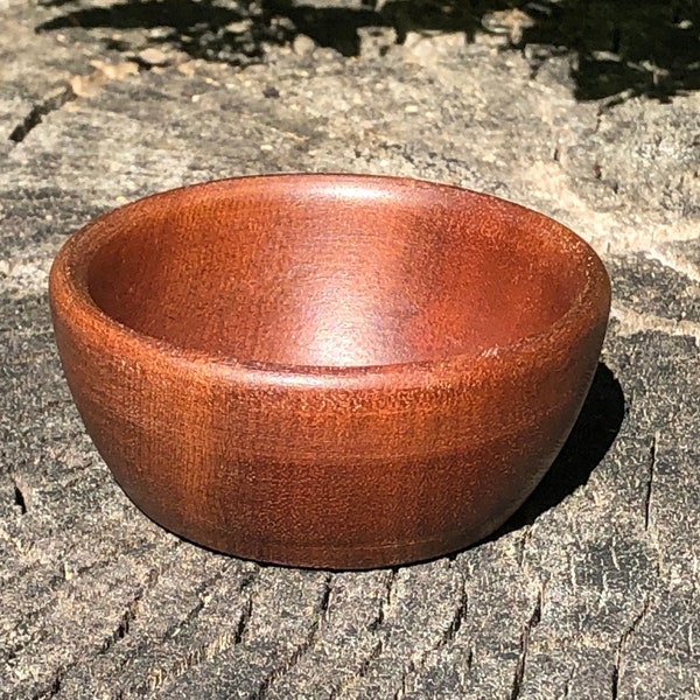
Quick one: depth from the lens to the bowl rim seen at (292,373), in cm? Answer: 31.4
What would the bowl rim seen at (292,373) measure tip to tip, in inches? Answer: 3.5
